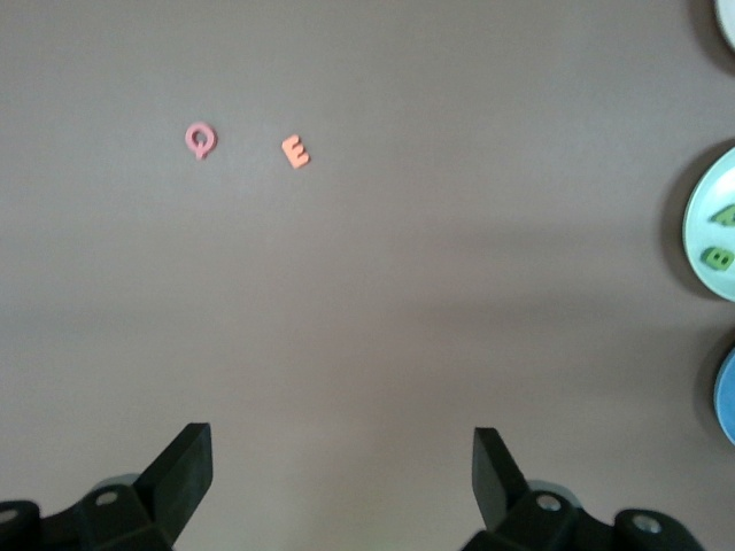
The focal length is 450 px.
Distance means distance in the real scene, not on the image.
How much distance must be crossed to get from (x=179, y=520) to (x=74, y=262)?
0.528m

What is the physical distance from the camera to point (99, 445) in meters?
0.591

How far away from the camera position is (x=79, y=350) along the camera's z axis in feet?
1.851

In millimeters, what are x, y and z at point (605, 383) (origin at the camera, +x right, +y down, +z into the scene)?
(304, 134, 572)

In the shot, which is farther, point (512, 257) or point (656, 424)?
point (656, 424)

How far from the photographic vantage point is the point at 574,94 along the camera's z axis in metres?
0.503

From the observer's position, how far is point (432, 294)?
54.9 cm

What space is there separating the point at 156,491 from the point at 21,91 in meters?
0.585

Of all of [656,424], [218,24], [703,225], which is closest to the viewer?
[218,24]

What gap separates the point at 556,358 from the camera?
56.5 cm

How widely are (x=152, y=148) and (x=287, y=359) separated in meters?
0.300

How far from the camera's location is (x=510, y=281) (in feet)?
1.791

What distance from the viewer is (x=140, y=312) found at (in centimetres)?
55.5

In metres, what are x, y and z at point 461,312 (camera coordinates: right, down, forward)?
(0.112, 0.040, 0.554)

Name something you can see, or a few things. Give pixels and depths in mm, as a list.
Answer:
- pink letter (200,140): 512 mm
- orange letter (296,150): 511 mm

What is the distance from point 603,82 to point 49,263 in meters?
0.691

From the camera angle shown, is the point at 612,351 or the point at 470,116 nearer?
the point at 470,116

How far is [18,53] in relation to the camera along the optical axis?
19.51 inches
